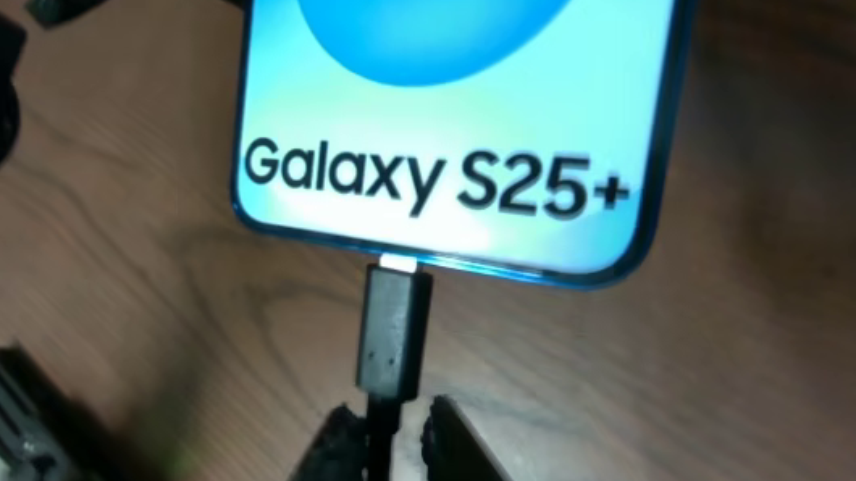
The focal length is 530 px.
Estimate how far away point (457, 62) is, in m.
0.076
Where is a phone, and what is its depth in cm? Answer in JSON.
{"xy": [462, 91], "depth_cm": 7.6}
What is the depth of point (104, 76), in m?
0.465
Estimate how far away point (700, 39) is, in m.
0.240
